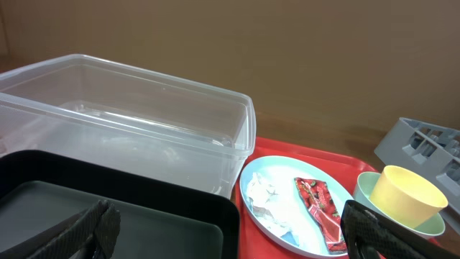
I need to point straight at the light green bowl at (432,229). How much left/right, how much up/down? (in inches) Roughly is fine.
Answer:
11 to the right, then 8 down
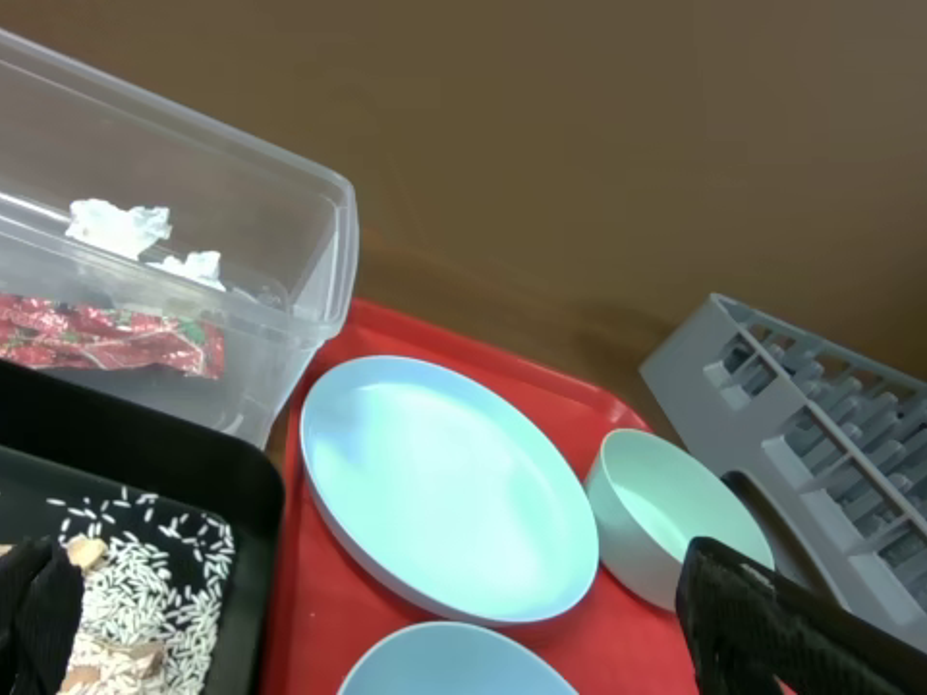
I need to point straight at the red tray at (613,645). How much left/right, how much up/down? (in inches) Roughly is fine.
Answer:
5 to the right, then 8 down
